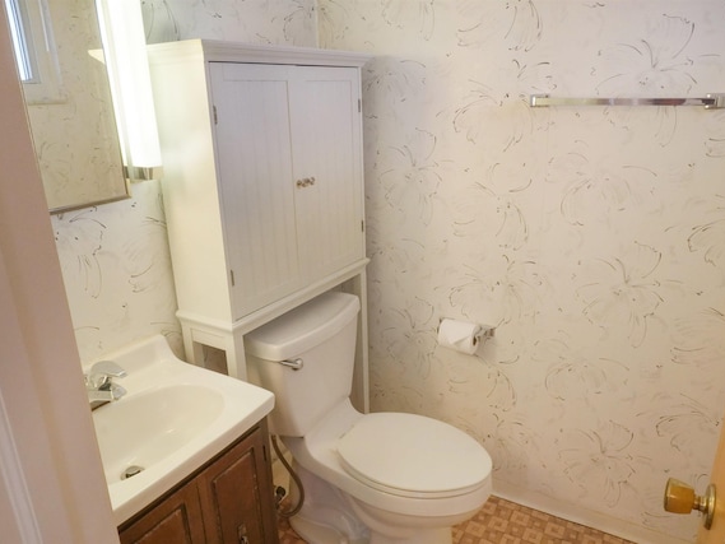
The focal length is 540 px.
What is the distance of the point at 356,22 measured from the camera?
1.84 meters

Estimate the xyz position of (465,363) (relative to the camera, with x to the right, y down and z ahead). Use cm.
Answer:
(38, 34, 201)

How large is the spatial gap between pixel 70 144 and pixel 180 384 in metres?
0.63

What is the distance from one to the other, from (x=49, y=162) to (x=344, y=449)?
1.11 meters

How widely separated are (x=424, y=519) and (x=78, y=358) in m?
1.24

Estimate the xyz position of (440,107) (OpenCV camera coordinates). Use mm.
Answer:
(257, -542, 1783)

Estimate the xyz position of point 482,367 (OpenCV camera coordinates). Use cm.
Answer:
(44, 35, 198)

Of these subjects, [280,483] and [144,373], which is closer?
[144,373]

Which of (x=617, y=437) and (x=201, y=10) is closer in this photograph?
(x=201, y=10)

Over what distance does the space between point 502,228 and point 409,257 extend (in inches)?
14.6

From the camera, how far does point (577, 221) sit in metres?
1.67

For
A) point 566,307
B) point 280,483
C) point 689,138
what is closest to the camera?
point 689,138

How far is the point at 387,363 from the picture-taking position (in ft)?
7.17

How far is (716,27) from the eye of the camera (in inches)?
53.9

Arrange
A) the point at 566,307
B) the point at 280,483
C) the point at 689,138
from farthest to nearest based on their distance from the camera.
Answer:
1. the point at 280,483
2. the point at 566,307
3. the point at 689,138

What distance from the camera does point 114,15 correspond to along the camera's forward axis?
1.23 m

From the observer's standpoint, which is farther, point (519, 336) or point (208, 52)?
point (519, 336)

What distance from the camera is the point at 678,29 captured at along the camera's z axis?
4.62 feet

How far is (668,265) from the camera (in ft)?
5.19

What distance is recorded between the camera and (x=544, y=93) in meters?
1.61

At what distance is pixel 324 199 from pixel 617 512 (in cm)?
148

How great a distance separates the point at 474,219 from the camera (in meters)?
1.83

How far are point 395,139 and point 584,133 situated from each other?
2.03 feet
